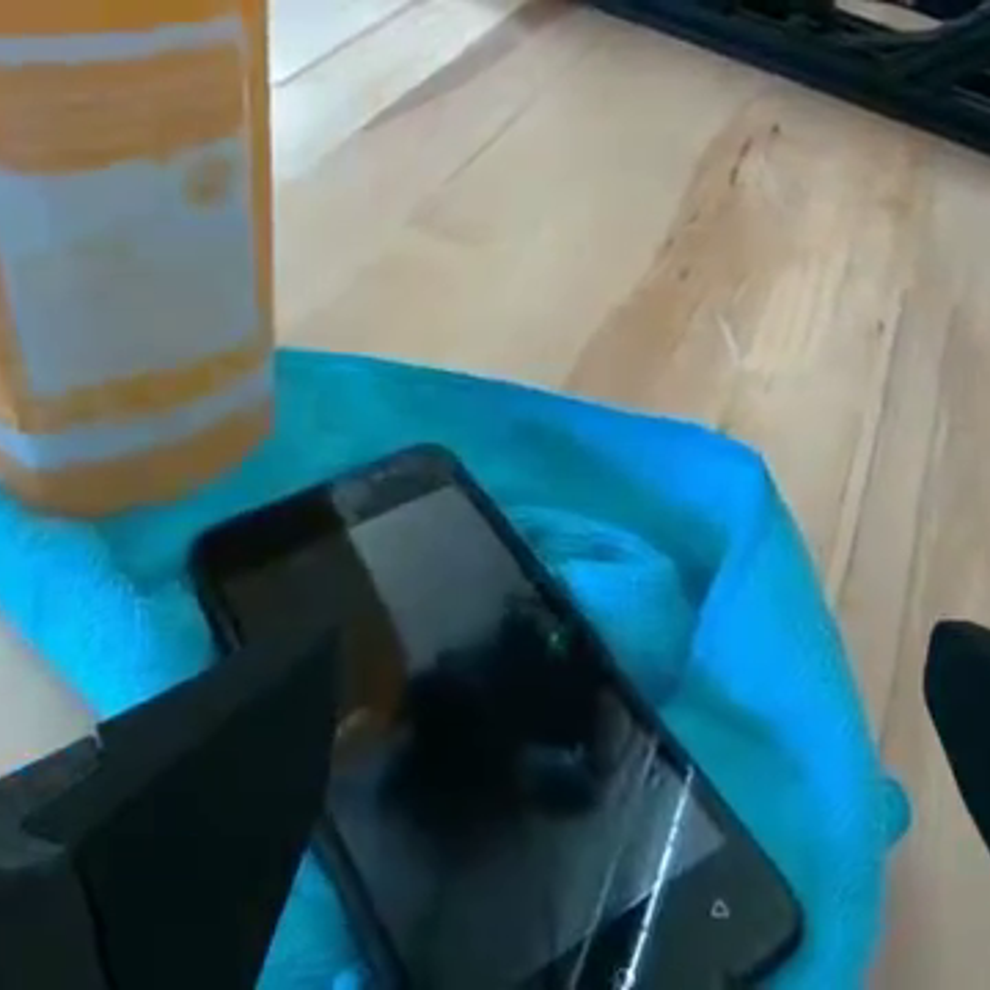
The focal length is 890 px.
the cloth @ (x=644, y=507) observed depth (inches)	9
distance from fingertips to the phone (inches)	3
